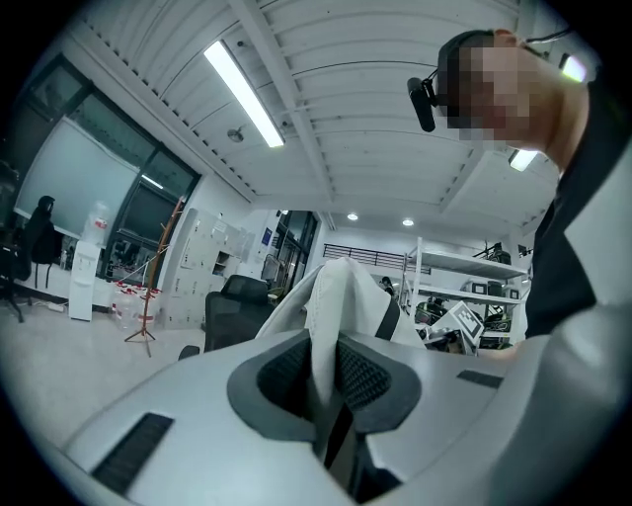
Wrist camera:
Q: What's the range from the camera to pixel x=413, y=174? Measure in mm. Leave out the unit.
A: 1757
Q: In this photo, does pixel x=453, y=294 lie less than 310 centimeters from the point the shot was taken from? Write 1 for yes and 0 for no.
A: 1
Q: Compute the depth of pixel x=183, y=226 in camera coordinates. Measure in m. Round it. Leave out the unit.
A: 1.88
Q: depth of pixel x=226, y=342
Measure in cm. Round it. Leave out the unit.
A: 82
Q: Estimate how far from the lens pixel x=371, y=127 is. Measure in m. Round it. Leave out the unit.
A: 1.32
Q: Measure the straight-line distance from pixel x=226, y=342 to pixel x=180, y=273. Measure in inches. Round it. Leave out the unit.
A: 66
